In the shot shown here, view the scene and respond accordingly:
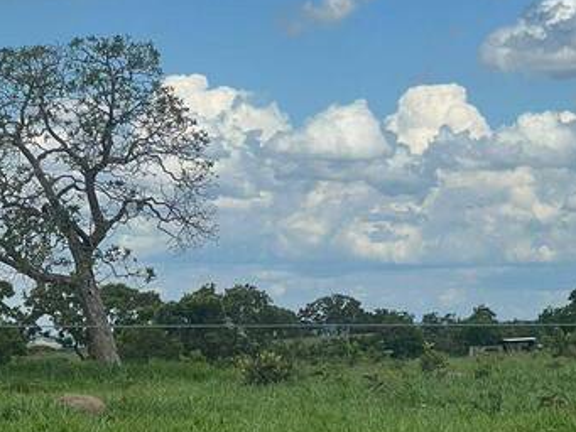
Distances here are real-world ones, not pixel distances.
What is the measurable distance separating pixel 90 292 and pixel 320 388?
43.8ft

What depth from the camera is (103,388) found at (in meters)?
20.2

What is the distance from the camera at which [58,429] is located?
10.3 m

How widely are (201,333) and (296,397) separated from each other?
6929 mm

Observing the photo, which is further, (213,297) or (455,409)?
(213,297)

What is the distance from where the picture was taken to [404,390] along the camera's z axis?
50.3 ft

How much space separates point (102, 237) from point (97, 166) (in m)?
1.50

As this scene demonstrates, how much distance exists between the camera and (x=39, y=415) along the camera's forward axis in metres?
11.8

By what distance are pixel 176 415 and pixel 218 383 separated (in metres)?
5.56

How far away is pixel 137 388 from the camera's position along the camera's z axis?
1846 centimetres

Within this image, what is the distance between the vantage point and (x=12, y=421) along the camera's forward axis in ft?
38.2

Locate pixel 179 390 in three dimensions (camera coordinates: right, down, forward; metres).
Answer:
(-1.34, 2.18, 17.31)

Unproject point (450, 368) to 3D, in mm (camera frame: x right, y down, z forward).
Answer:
(1962, 1852, 16657)

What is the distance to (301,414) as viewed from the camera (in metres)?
13.0

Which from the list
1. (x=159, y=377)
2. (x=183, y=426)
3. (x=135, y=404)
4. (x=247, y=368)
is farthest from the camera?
(x=159, y=377)

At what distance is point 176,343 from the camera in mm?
24769

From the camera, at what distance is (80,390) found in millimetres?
20034

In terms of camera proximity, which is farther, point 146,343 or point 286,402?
point 146,343

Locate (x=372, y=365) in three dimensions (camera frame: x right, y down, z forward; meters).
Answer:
(1.00, 1.77, 16.35)

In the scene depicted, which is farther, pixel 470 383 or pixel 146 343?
pixel 146 343

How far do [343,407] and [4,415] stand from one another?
335 cm

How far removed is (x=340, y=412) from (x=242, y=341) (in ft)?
19.0

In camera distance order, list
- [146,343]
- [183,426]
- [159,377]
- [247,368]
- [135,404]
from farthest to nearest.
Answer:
[146,343] → [159,377] → [247,368] → [135,404] → [183,426]
